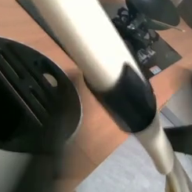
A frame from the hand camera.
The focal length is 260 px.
Depth to the spot at pixel (28, 136), please. Report lengths in mm.
207
What's the range from the camera to the spot at pixel (33, 103)? Report lengths in mm.
233
Distance between the spot at pixel (54, 96) and the spot at pixel (21, 145) please
Report lengths in mm.
74
Find the distance between the spot at pixel (119, 173) and the camera. Report lengths in mm.
1538
Which is the closer of the two, the spot at pixel (9, 101) or the spot at pixel (168, 11)?
spot at pixel (9, 101)
Distance from camera to the spot at pixel (21, 145): does it exceed 300 mm? Answer yes or no.
no
Report the depth value at the spot at pixel (54, 96). Report lengths in mm.
256
